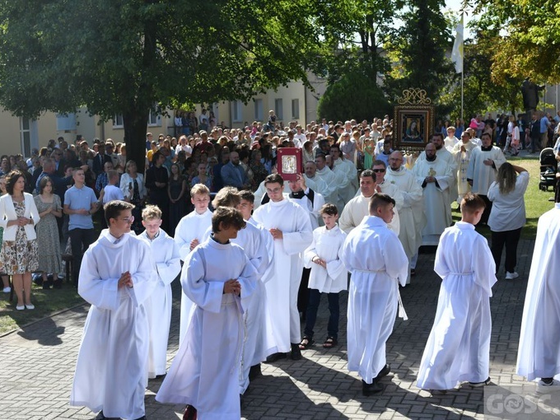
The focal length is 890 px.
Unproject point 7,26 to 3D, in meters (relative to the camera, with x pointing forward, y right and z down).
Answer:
(18.72, -5.78, -3.88)

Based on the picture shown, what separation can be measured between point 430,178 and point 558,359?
7.99 m

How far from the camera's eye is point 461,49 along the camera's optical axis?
3301 centimetres

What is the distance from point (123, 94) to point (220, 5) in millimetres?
2784

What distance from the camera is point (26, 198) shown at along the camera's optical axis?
12.8 meters

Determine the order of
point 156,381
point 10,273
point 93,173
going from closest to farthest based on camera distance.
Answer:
point 156,381
point 10,273
point 93,173

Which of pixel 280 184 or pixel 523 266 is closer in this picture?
pixel 280 184

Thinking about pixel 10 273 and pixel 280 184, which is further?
pixel 10 273

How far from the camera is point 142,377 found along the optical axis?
7.81 metres

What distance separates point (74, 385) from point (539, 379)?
4.28m

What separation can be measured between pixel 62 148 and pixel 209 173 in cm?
445

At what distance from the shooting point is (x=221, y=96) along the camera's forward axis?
69.3 ft

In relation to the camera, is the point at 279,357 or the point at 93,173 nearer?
the point at 279,357

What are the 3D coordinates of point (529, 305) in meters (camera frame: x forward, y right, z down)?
(8.44, 2.37, 0.91)

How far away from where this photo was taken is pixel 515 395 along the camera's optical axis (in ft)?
26.7

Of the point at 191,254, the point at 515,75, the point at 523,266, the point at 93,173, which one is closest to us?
the point at 191,254

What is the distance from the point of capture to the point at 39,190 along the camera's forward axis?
14609mm

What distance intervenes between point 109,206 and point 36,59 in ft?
40.3

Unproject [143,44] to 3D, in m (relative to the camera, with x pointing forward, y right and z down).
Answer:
(18.94, -2.92, -3.55)

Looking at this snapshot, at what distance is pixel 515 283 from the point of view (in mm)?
13452

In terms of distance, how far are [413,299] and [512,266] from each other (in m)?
2.02

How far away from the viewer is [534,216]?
20.1 meters

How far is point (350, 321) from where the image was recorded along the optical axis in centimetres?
866
